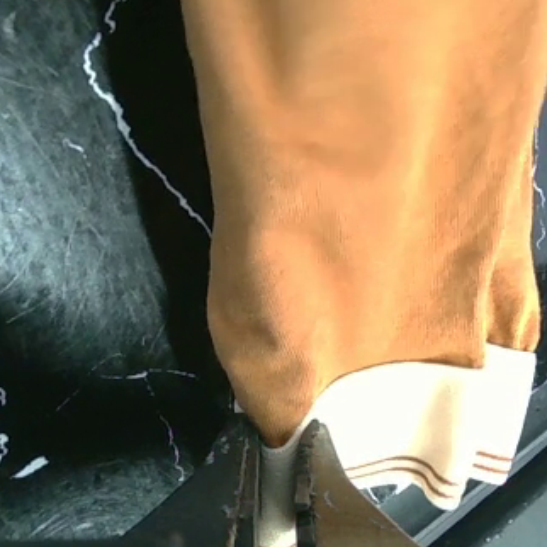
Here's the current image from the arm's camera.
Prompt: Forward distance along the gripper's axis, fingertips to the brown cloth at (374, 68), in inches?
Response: In the pointing direction, the distance still to close between the jaws and the brown cloth at (374, 68) is 1.5 in.

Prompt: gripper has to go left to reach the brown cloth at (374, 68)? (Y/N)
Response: N

